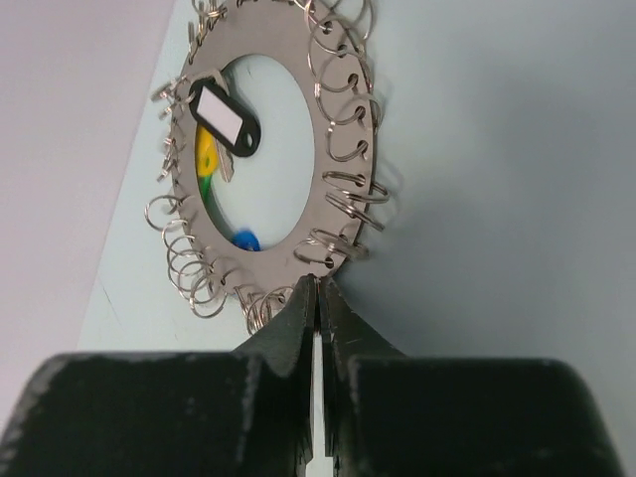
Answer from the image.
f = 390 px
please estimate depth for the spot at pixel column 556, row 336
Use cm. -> About 10.1cm
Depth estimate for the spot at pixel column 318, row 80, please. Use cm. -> About 14.9cm
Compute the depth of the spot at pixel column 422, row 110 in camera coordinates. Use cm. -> About 12.5cm
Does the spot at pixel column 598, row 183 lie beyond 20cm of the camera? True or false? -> False
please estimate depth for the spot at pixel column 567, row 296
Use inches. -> About 3.9in
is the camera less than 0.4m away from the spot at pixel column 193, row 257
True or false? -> True
